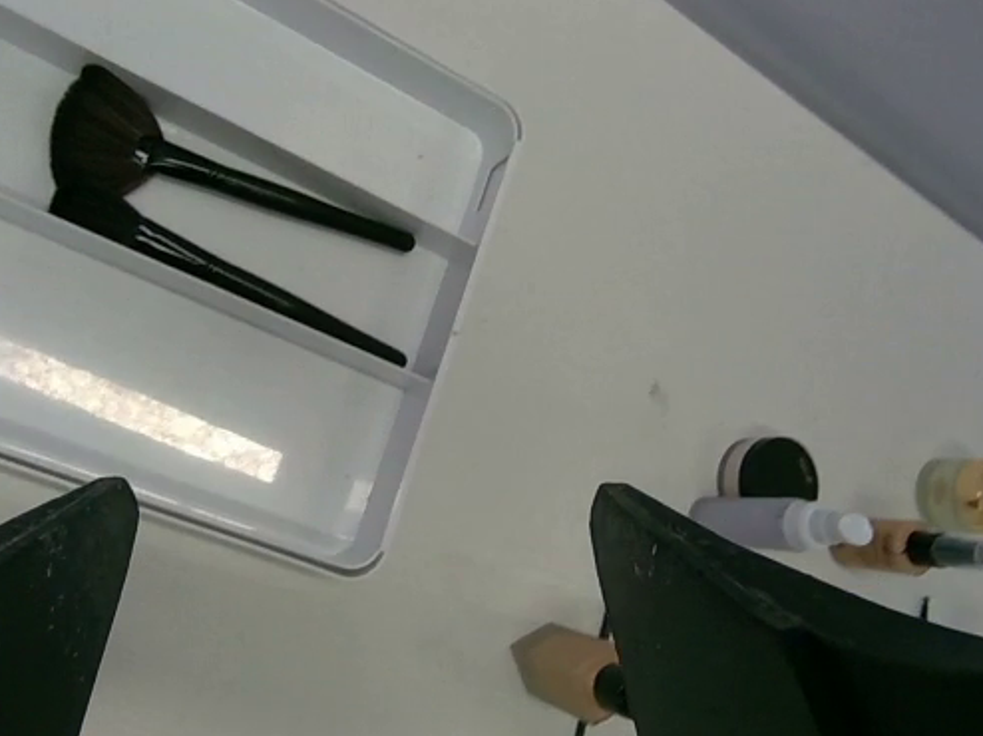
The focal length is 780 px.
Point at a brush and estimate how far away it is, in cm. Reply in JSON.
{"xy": [110, 144], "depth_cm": 36.7}
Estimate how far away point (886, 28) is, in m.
0.53
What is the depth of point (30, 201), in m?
0.36
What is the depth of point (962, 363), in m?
0.61
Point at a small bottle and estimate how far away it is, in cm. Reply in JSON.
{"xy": [751, 522], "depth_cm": 45.5}
